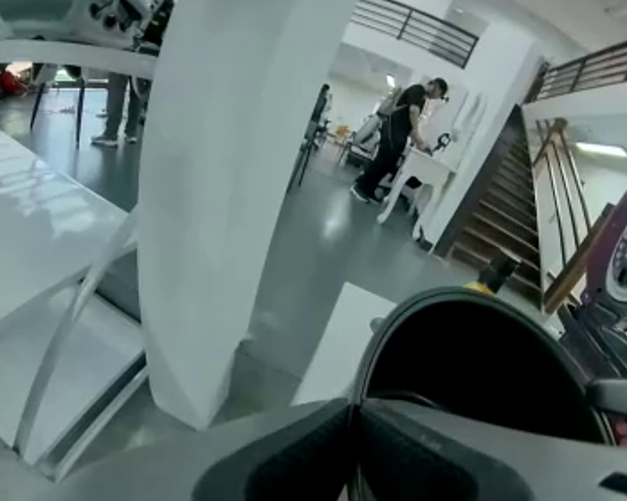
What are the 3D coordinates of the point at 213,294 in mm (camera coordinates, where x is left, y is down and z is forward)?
(201, 86, 529)

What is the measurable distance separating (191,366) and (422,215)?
2334 millimetres

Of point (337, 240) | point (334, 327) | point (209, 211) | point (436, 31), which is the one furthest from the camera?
point (436, 31)

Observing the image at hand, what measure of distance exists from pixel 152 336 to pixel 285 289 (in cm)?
80.9

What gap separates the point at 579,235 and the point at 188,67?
3.367 meters

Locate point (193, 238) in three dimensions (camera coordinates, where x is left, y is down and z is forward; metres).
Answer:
(0.218, -0.023, 0.483)

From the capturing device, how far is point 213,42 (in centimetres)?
34.6

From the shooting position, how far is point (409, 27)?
4225 millimetres

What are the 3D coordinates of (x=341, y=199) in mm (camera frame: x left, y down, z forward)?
(-283, -535, 2777)

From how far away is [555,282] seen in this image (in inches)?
82.12

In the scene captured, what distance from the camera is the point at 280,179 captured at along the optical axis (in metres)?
0.605

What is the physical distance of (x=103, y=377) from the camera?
0.684 m

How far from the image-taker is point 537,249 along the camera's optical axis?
2.487 m

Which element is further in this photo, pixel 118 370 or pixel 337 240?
pixel 337 240

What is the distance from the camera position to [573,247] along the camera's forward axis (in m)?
2.067

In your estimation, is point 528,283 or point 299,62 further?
point 528,283

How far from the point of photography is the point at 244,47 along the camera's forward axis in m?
0.340

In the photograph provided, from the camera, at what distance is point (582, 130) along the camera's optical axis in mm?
2808

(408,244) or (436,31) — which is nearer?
(408,244)

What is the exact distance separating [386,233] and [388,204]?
30.4 cm

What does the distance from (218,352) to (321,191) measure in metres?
2.304

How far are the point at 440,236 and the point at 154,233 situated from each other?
223.8 centimetres

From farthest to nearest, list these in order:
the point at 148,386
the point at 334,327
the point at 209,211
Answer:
the point at 148,386, the point at 209,211, the point at 334,327
